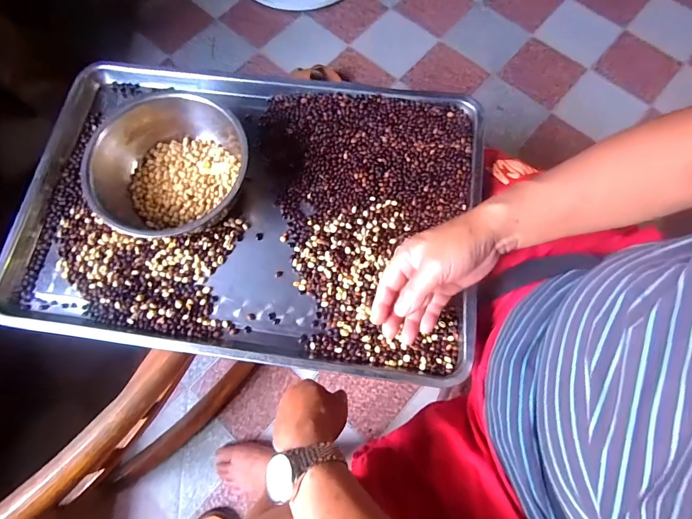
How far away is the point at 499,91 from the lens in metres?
1.00

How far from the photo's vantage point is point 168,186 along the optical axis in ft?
1.59

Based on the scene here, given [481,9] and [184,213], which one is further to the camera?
[481,9]

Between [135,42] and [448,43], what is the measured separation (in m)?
0.97

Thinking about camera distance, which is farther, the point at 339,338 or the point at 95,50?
the point at 95,50

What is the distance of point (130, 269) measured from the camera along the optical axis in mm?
463

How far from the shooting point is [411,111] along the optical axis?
0.51 m

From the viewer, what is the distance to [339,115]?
51.2cm

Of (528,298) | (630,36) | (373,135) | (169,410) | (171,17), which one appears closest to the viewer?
(528,298)

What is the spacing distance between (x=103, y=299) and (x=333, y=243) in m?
0.29

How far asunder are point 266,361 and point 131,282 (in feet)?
0.66

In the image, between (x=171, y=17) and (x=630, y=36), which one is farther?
(x=171, y=17)

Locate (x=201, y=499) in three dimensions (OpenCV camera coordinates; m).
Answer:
(-0.298, 0.494, 0.753)

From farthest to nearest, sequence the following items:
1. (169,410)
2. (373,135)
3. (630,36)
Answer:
(630,36), (169,410), (373,135)

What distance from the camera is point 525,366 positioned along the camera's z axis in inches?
13.78

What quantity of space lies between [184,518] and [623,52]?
5.254 ft

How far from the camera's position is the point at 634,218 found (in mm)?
359

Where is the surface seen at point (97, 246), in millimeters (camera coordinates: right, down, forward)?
(-320, -17, 471)

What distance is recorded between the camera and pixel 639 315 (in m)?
0.25

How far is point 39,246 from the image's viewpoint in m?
0.48

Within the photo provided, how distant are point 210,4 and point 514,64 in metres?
0.94

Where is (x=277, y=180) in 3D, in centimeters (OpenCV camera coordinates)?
(-9.6, -11.1, 51.3)

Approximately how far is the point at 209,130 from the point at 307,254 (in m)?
0.22
